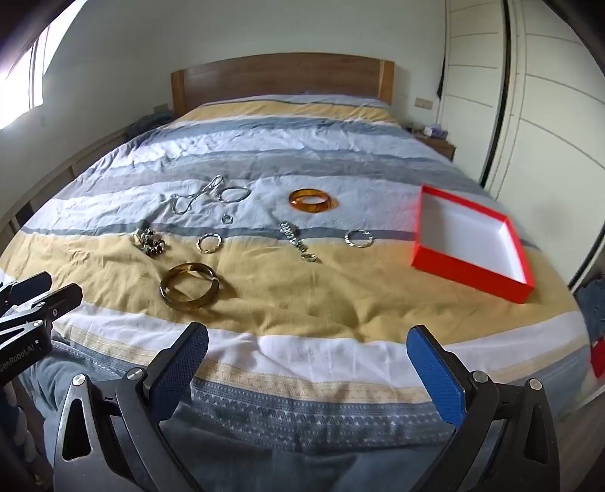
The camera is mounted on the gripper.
Of the spot at pixel (x=399, y=189) and the spot at pixel (x=153, y=156), nearest the camera position is the spot at pixel (x=399, y=189).
Judging by eye, the spot at pixel (x=240, y=176) is 49.3 cm from the camera.
The spot at pixel (x=414, y=334) lies at roughly 9.8 cm from the camera.
